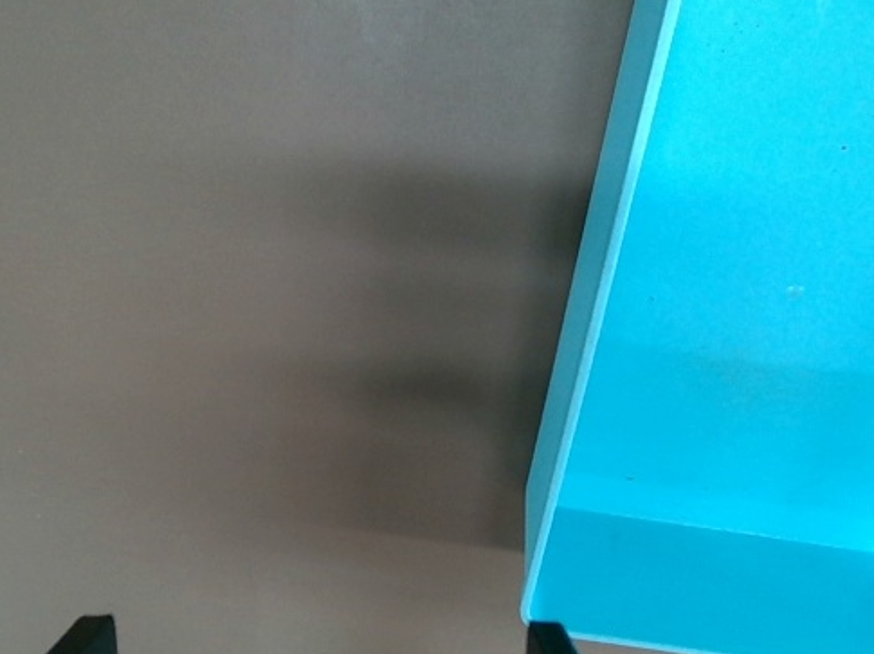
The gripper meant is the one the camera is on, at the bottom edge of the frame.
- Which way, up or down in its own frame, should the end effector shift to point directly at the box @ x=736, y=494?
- down
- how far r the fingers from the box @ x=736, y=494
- 0.327m
